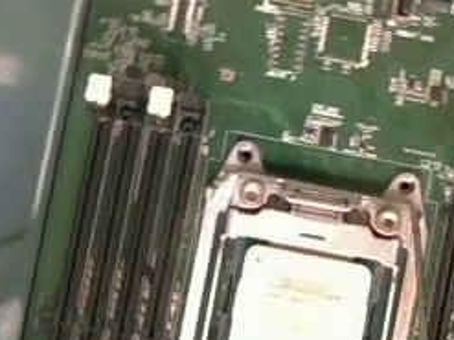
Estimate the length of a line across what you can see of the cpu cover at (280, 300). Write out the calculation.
Actual span ~ 7.5 cm
Opposite edges: (190, 285), (410, 322)
Span in the image = sqrt((410 - 190)**2 + (322 - 285)**2) = 223 px
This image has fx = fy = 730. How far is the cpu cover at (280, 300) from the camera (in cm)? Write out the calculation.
Distance = focal length * actual span / span in the image = 730 * 7.5 / 223 = 24.6 cm
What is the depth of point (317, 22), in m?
0.25
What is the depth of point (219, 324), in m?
0.24
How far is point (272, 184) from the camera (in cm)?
24.4
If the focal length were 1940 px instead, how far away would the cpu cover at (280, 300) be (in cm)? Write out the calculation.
Distance = focal length * actual span / span in the image = 1940 * 7.5 / 223 = 65.2 cm
